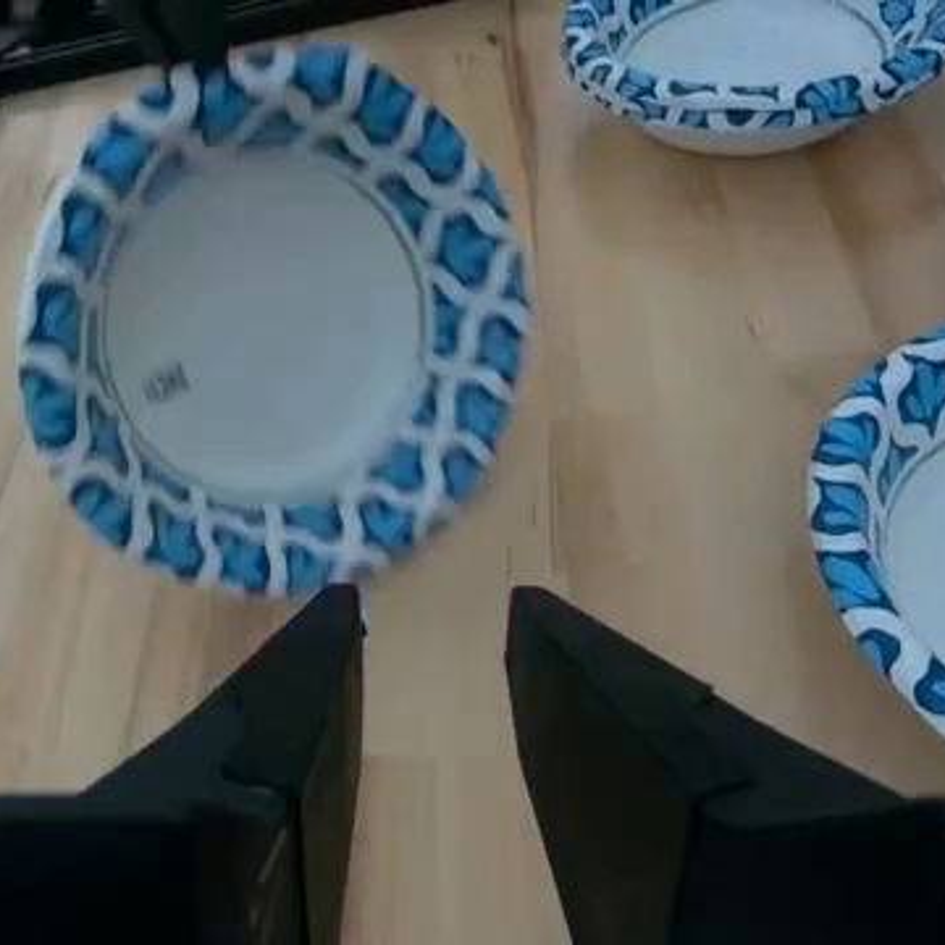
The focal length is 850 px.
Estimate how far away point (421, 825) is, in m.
0.276
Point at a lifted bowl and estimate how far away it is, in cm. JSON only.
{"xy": [274, 311], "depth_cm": 28.3}
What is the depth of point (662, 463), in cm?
33.5
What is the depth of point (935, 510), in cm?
28.9
